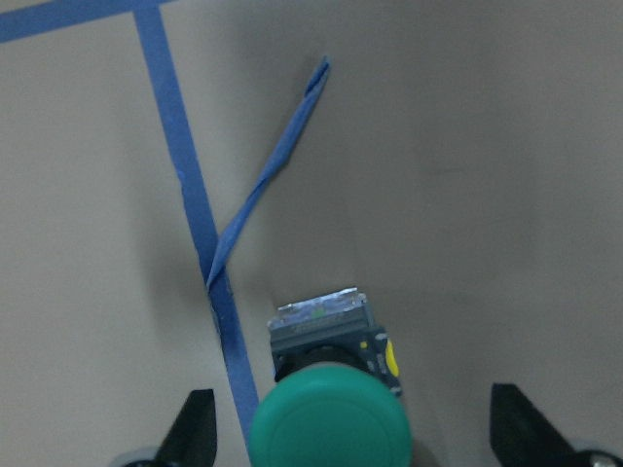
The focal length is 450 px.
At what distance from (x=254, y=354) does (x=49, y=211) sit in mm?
98

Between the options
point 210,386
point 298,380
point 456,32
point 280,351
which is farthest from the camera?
point 210,386

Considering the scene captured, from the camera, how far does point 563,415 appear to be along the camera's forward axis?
18.4cm

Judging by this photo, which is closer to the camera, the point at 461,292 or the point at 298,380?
the point at 298,380

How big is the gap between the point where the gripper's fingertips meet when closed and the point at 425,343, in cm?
4.0

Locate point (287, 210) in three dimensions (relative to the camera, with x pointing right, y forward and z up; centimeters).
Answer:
(-1.0, 17.3, 0.9)

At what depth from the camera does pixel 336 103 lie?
16.7cm

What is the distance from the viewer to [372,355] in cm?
13.9

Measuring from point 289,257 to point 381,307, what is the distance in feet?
0.14

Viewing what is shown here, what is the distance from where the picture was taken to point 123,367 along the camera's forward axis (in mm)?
184

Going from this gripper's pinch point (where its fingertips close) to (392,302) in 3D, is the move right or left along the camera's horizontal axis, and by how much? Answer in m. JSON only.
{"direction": "right", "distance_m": 0.019}

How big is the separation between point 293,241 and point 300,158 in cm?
3.2

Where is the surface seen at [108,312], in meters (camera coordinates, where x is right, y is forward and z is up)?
(-0.082, 0.181, -0.031)

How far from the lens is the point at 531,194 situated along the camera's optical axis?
17.1 cm

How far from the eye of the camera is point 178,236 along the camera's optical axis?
175 mm

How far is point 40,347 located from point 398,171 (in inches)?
6.30

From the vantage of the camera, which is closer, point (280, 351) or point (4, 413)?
point (280, 351)

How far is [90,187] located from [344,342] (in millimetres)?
113

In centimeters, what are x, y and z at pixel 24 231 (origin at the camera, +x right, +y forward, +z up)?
(-11.3, 17.6, 0.2)

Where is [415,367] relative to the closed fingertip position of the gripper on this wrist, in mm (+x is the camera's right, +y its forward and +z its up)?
(28, 22, 4)

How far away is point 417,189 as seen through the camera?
171 millimetres

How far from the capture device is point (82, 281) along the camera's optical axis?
0.587ft

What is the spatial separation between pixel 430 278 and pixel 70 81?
15.5 cm

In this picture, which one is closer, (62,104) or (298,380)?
(298,380)

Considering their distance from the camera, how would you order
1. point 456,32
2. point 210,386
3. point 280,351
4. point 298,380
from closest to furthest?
point 298,380
point 280,351
point 456,32
point 210,386

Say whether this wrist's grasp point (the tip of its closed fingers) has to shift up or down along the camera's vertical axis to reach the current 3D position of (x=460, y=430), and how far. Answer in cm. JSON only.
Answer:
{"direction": "down", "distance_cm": 2.3}

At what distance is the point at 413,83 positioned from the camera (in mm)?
165
